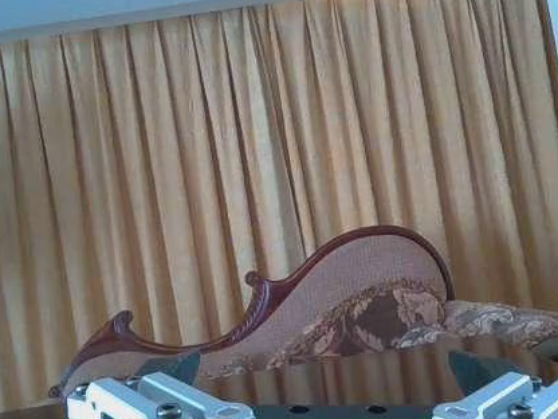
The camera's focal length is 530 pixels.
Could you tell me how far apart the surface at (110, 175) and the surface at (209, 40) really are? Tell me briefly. Between the surface at (110, 175) and the surface at (209, 40), the distance is 0.86 metres.
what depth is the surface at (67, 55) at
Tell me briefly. The surface at (67, 55) has a depth from the camera of 2.81 metres.
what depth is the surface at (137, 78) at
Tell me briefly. From the viewpoint of this photo, the surface at (137, 78) is 2.80 metres away.
